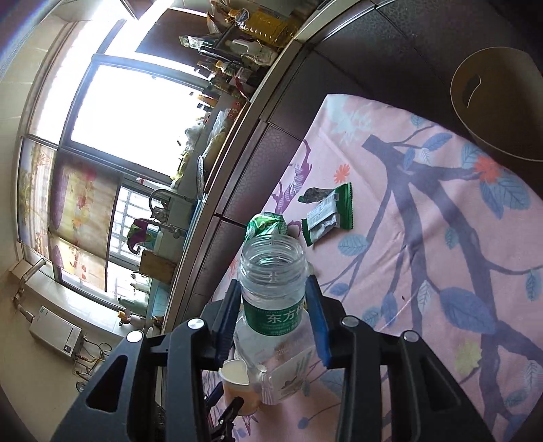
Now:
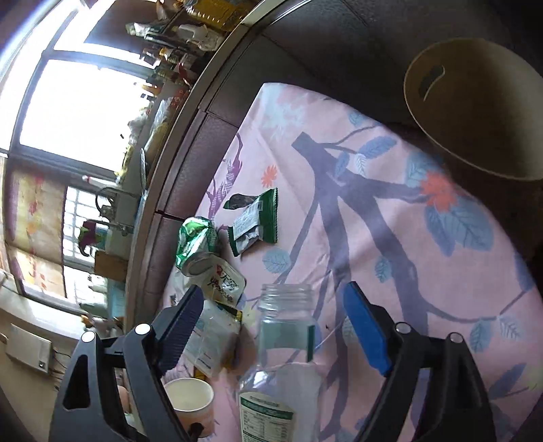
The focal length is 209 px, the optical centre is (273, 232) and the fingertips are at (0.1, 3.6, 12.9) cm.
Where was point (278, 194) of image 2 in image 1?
[353, 187]
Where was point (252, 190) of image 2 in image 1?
[326, 186]
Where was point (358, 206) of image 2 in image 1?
[426, 189]
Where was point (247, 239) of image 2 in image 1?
[322, 227]
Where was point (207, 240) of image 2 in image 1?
[278, 232]
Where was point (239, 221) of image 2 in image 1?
[314, 212]
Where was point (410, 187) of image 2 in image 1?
[465, 169]
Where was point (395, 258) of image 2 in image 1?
[459, 227]
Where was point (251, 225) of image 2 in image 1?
[328, 213]
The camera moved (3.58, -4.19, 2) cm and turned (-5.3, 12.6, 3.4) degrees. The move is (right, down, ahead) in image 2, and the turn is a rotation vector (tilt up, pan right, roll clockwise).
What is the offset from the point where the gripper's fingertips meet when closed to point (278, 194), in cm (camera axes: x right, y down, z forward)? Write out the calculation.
In image 1: (353, 187)
Lens distortion: too large to triangulate
Estimated depth: about 24.5 cm
Right of the camera = (x - centre x) * depth / focal length = (278 - 273) * 24.5 / 209 = 0.6 cm
Down from the camera = (y - centre y) * depth / focal length = (194 - 232) * 24.5 / 209 = -4.5 cm
From the fingertips = (right, down, depth) - fingertips = (0.6, -4.5, 24.5) - (0.1, 3.6, 12.9) = (0.5, -8.1, 11.6) cm
Between the fingers? no
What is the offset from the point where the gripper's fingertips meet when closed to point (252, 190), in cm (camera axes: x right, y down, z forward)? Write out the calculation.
In image 1: (326, 186)
Lens distortion: small
Without the rotation = (326, 186) rotated by (5.3, -12.6, -3.4) degrees = (276, 165)
Shift in y = 165 - 190 = -25 px
Pixels from centre = 165 - 232 = -67 px
Depth = (focal length * move down - pixels from centre * move ahead) / shift = (209 * (-4.19) - (-67) * 2) / (-25) = (-875.71 - (-134)) / (-25) = -741.71 / (-25) = 29.7 cm
Right of the camera = (x - centre x) * depth / focal length = (252 - 273) * 29.7 / 209 = -3.0 cm
Down from the camera = (y - centre y) * depth / focal length = (190 - 232) * 29.7 / 209 = -6.0 cm
From the fingertips = (right, down, depth) - fingertips = (-3.0, -6.0, 29.7) - (0.1, 3.6, 12.9) = (-3.1, -9.6, 16.8) cm
Between the fingers? no
